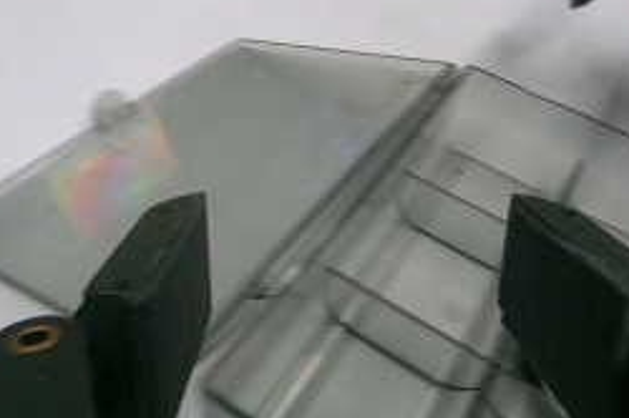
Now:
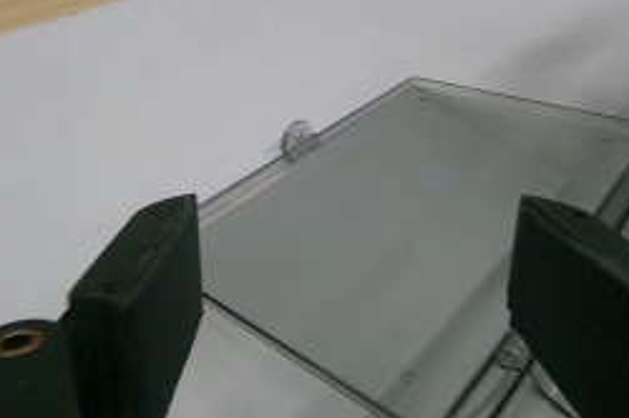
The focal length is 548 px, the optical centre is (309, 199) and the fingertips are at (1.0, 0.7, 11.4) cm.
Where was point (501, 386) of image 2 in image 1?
[249, 314]
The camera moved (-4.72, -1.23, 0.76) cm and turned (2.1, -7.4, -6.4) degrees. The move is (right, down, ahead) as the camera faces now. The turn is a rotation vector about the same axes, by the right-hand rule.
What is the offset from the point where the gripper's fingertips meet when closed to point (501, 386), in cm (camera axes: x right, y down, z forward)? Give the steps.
Match in image 1: (249, 314)
Lens distortion: small
With the camera's turn undone = (249, 314) rotated by (-2.1, 7.4, 6.4) degrees = (306, 331)
Shift in x = 306 - 501 = -195 px
Pixels from centre = 306 - 309 = -3 px
Depth = (focal length * move right - pixels from centre * move ahead) / shift = (548 * (-4.72) - (-3) * 0.76) / (-195) = (-2586.56 - (-2.28)) / (-195) = -2584.28 / (-195) = 13.3 cm
Right of the camera = (x - centre x) * depth / focal length = (501 - 309) * 13.3 / 548 = 4.7 cm
Down from the camera = (y - centre y) * depth / focal length = (386 - 199) * 13.3 / 548 = 4.5 cm
From the fingertips = (right, down, depth) - fingertips = (4.7, 4.5, 13.3) - (1.0, 0.7, 11.4) = (3.7, 3.8, 1.9) cm
Between the fingers? no
